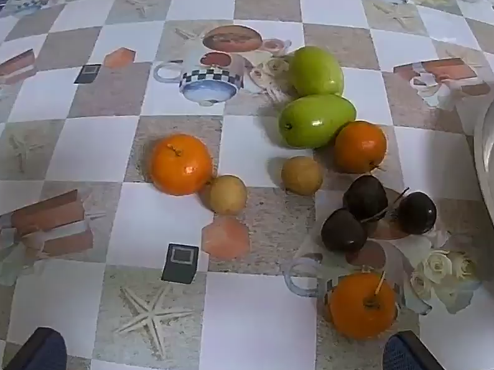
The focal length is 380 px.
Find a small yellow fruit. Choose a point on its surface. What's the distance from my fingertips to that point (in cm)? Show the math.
Where the fingertips would meet: pixel (220, 318), depth ≈ 13.1 cm
Small yellow fruit: pixel (226, 194), depth ≈ 23.3 cm
Ahead = object depth − fingertip depth = 23.3 − 13.1 = 10.2 cm
Right of the fingertips ≈ 0.4 cm
Down from the fingertips ≈ -4.9 cm
Straight-line distance = √(ahead² + right² + down²) = √(10.2² + 0.4² + (-4.9)²) = 11.3 cm
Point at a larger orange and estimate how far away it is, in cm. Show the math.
Position in the image: (178, 161)
Opposite edges: (148, 164), (212, 164)
Apparent size = 212 − 148 = 64 px
Real size ≈ 4.1 cm
Distance from the camera = focal length × real size ÷ apparent size = 380 × 4.1 ÷ 64 = 24.3 cm
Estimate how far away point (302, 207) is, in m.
0.25
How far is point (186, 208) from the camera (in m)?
0.25
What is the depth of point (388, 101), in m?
0.28
